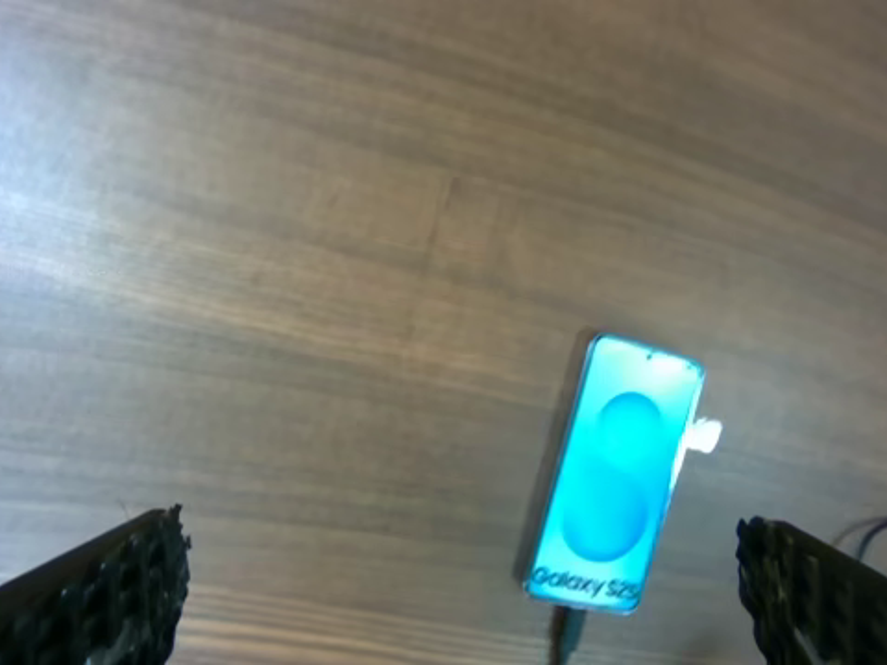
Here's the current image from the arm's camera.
Relative to the hand, does the phone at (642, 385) fall on the left or right? Tell me briefly.
=> Confirmed: right.
Does the TCP fall short of the phone after 300 mm along its heading?
=> no
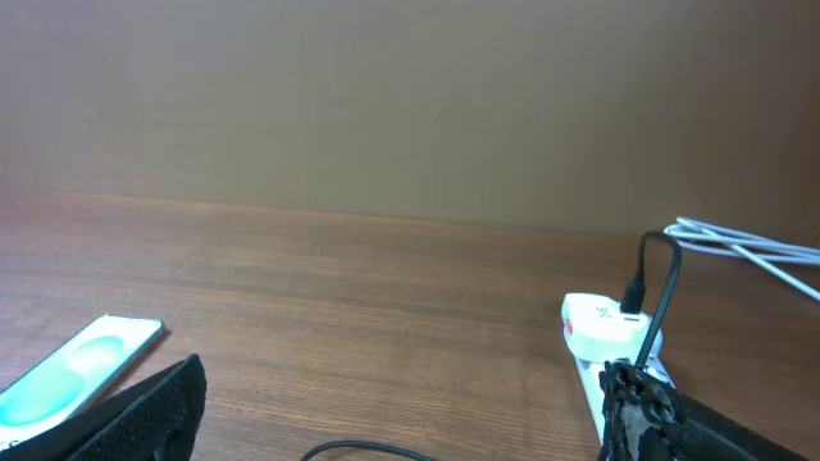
Relative to the hand, does the phone fall on the left or right? Tell me briefly.
=> Confirmed: left.
Does the TCP fall short of the phone after 400 mm along its heading?
=> no
